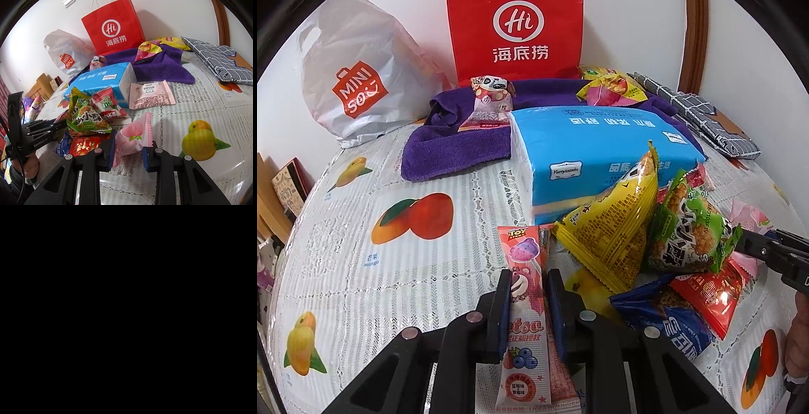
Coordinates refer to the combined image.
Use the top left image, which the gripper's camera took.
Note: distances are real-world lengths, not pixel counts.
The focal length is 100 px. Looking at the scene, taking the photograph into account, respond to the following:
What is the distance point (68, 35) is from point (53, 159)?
0.528 metres

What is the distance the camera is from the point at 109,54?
1.270 ft

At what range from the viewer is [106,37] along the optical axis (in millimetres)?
332

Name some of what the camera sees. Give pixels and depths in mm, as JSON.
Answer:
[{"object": "peach candy", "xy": [134, 137], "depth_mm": 101}]

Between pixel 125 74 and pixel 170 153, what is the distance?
141 mm

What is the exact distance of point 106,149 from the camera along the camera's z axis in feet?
0.251

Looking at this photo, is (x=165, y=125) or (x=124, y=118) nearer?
(x=165, y=125)

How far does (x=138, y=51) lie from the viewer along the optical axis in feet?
0.890

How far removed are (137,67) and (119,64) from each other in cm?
4.3

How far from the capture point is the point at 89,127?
0.392 feet

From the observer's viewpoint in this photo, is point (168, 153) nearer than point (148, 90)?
Yes

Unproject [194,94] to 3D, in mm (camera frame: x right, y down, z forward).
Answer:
(123, -25, 150)

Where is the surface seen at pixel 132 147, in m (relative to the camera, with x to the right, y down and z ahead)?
(0.004, 0.043, 0.098)

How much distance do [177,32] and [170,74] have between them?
0.371 metres

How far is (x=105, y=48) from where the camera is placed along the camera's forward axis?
1.232 ft

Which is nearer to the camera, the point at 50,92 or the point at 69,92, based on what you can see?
the point at 69,92

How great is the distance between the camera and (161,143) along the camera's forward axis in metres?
0.116

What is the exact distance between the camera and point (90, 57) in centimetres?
41.8
